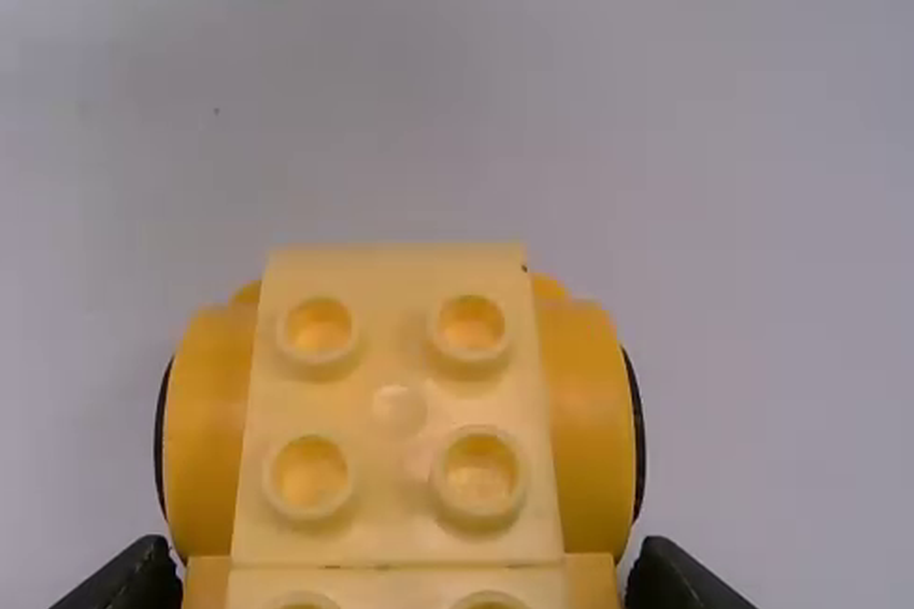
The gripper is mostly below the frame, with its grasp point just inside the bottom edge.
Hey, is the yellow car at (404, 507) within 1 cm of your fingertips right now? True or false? False.
